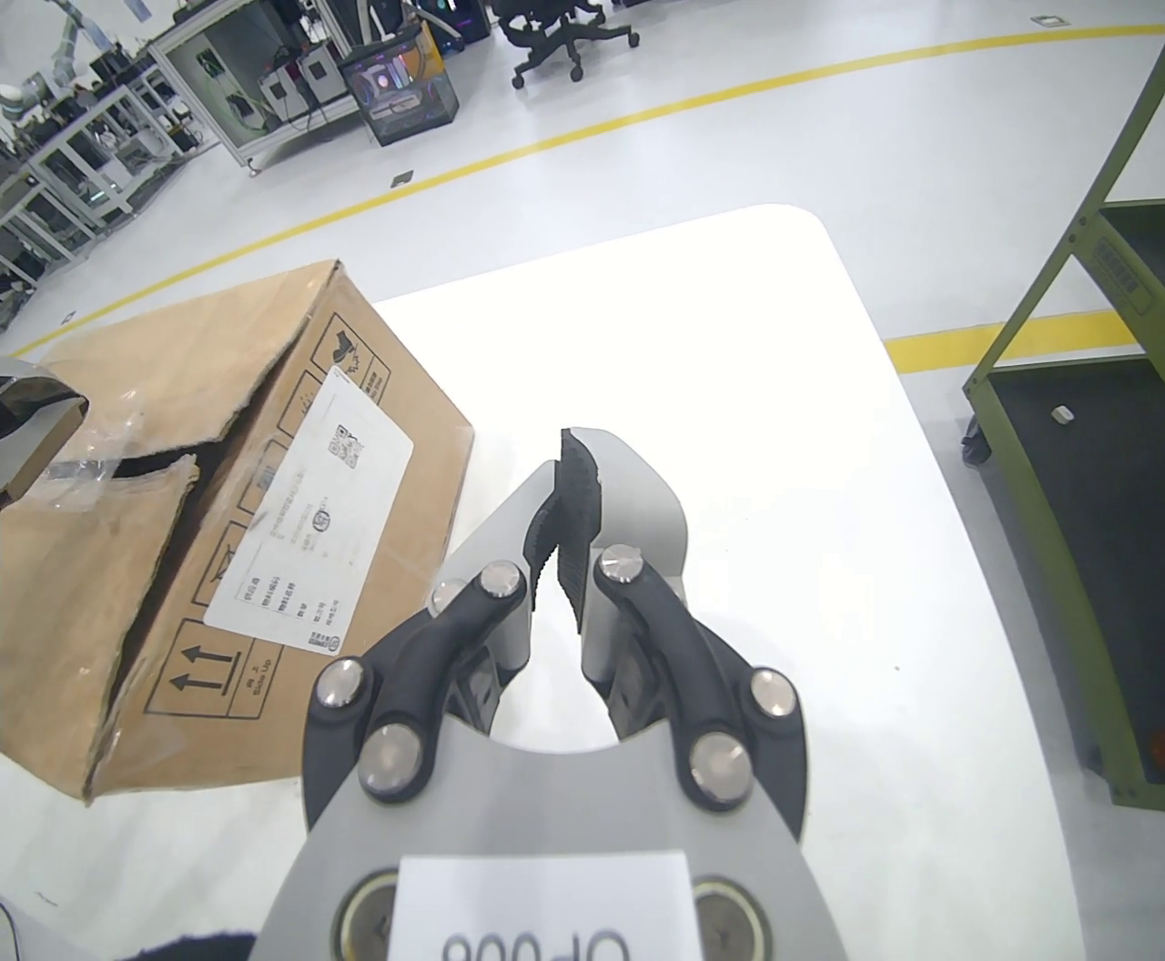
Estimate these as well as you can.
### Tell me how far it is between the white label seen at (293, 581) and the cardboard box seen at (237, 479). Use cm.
5.5 cm

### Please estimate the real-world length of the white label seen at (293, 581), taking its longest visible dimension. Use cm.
13.1 cm

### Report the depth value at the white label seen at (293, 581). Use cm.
20.2 cm

